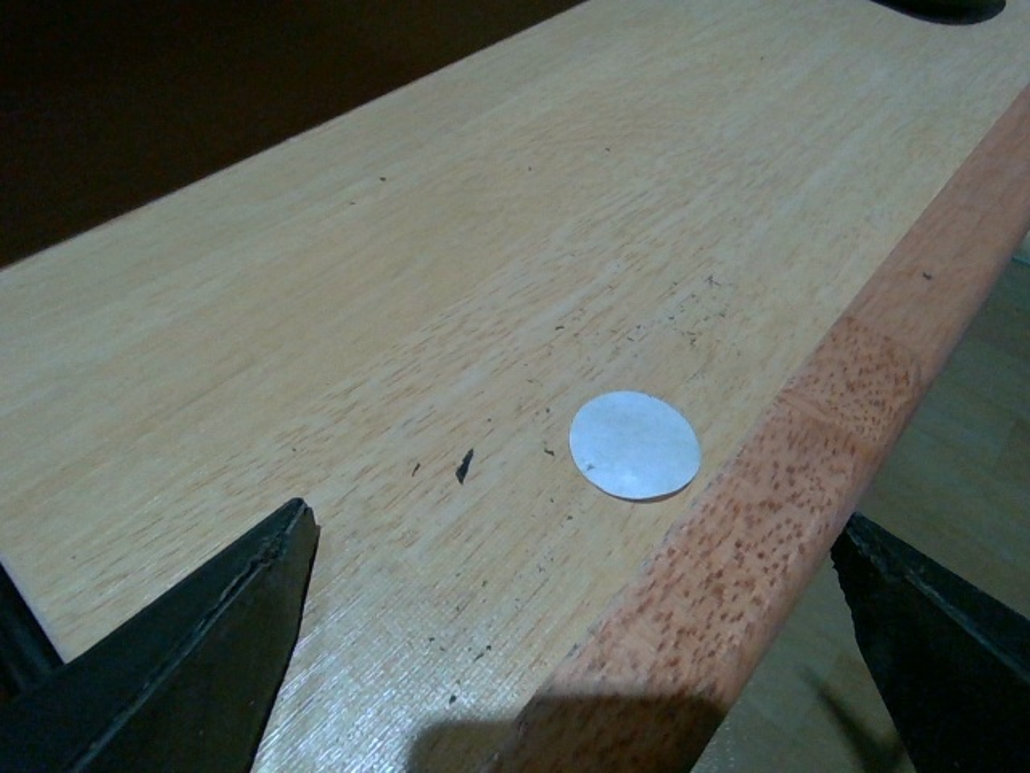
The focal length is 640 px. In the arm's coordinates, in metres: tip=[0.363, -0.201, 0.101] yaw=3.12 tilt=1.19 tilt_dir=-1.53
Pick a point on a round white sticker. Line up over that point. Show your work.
Round white sticker: at (636, 443)
Going straight down, the gripper lands at: (572, 545)
Gap right in the picture ≈ 0.013 m
Gap up in the picture ≈ 0.020 m
Picture right, in the arm's axes = (cos(yaw), sin(yaw)) = (cos(3.12), sin(3.12)) = (-1.000, 0.022)
Picture up, in the arm's axes = (-sin(yaw), cos(yaw)) = (-0.022, -1.000)
Move = gap right × picture right + gap up × picture up = 0.013 × (-1.000, 0.022) + 0.020 × (-0.022, -1.000) = (-0.013, -0.020) m
Goal = tip + move = (0.363, -0.201) + (-0.013, -0.020) = (0.350, -0.221) m
Length of the move = √((-0.013)² + (-0.020)²) = 0.024 m
Lined up before the move (within 0.02 m)? 0.024 ≥ 0.02, so no
